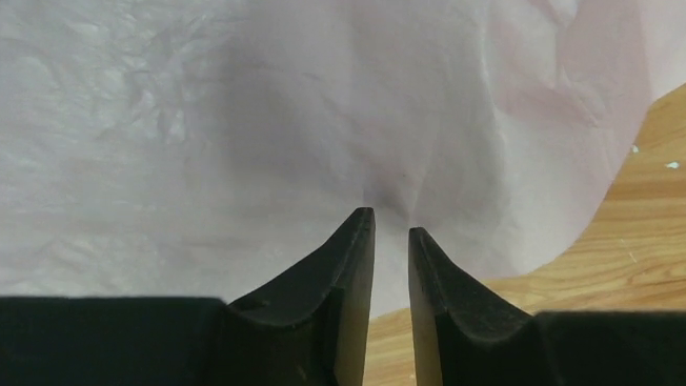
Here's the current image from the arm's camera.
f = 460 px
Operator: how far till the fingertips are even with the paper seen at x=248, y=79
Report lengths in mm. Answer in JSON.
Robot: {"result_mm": 24}
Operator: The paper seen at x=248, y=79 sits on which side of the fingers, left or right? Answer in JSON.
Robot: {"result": "left"}
